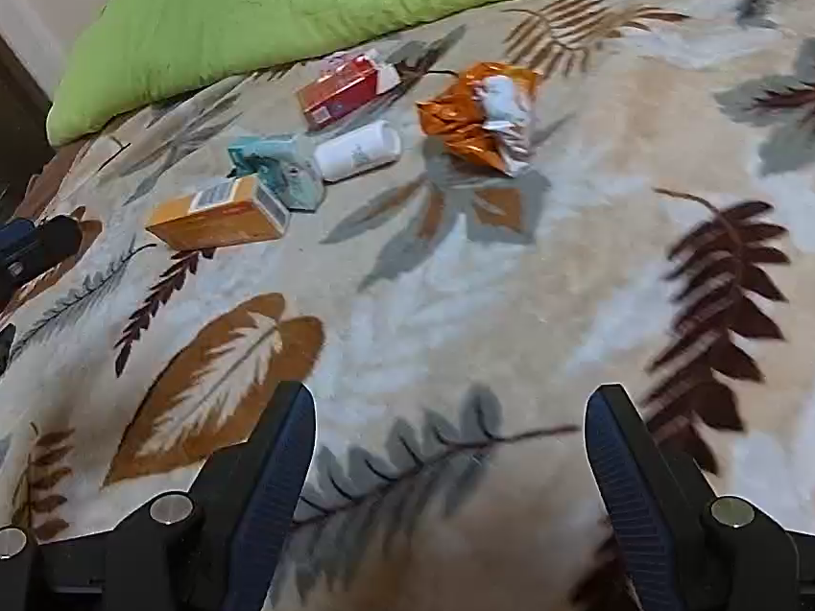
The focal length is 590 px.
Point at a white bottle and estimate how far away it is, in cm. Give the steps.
Position in the image: (359, 152)
Edge pixels: (314, 168), (399, 137)
Size in pixels = sqrt((399 - 314)**2 + (168 - 137)**2) = 90 px
True size ~ 6.7 cm
Distance from the camera = focal length * true size / size in pixels = 590 * 6.7 / 90 = 43.9 cm
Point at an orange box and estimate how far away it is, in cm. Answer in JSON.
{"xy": [217, 215], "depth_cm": 39.6}
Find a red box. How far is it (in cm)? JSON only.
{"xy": [345, 90], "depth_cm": 49.9}
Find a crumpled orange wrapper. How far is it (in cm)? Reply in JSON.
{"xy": [471, 114], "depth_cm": 35.6}
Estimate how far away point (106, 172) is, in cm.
63.6
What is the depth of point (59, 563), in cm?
6.4
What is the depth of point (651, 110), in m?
0.341
